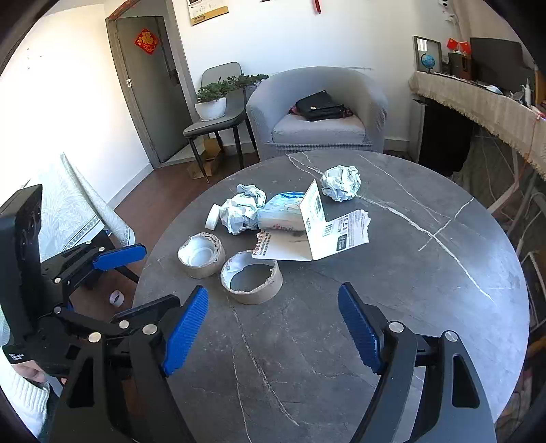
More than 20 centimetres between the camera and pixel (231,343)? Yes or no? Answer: no
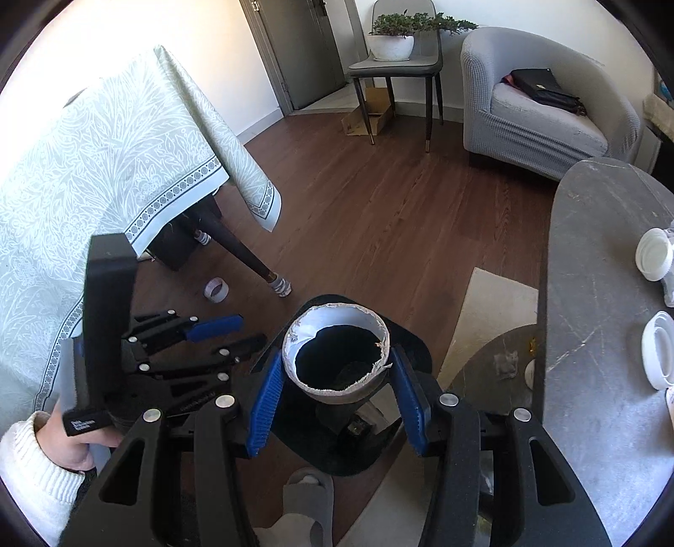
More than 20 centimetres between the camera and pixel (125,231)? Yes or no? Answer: yes
